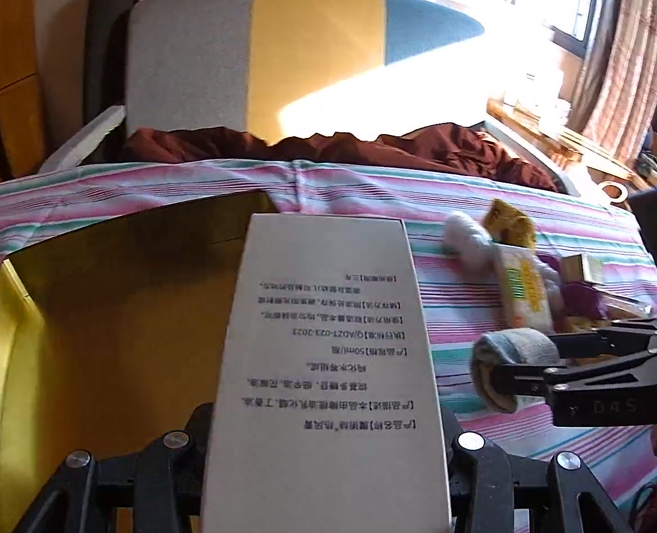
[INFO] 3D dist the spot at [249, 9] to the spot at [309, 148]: 62.7 cm
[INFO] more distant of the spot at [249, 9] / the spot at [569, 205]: The spot at [249, 9]
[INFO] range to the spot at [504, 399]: 19.8 cm
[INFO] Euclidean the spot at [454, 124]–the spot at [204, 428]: 76.3 cm
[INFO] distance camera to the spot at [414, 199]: 44.3 cm
